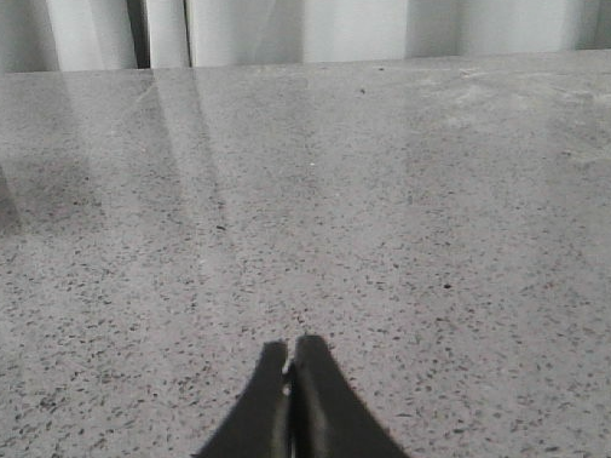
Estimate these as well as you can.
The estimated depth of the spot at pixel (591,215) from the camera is 31.7 cm.
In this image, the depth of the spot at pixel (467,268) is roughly 27.9 cm.
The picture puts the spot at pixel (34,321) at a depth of 25.8 cm.
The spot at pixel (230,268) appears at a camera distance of 28.8 cm.
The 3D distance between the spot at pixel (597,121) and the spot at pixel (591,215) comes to 15.0 cm.
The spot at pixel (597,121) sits 43.6 cm from the camera.
